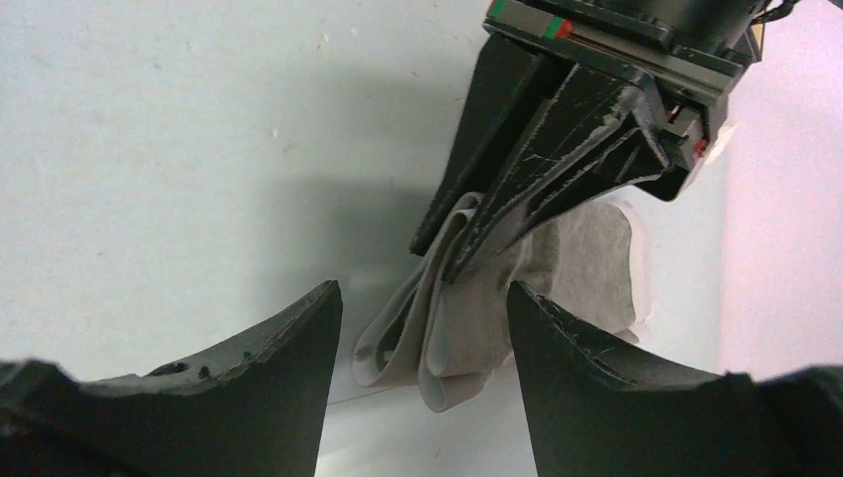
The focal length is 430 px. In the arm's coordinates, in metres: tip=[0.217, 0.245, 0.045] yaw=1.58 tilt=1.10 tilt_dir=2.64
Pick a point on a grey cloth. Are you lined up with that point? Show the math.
Grey cloth: pixel (434, 345)
Where the gripper would land, going straight down: (366, 282)
Offset right in the image ≈ 0.004 m
Offset up in the image ≈ -0.020 m
Image right, in the arm's axes = (cos(yaw), sin(yaw)) = (cos(1.58), sin(1.58)) = (-0.009, 1.000)
Image up, in the arm's axes = (-sin(yaw), cos(yaw)) = (-1.000, -0.009)
Move = offset right · image right + offset up · image up = 0.004 · (-0.009, 1.000) + (-0.020) · (-1.000, -0.009) = (0.020, 0.004) m
New position = tip + move = (0.217, 0.245) + (0.020, 0.004) = (0.237, 0.249) m
Length of the move = √(0.020² + 0.004²) = 0.02040 m
Lined up (within 0.02 m)? 0.02040 ≥ 0.02, so no
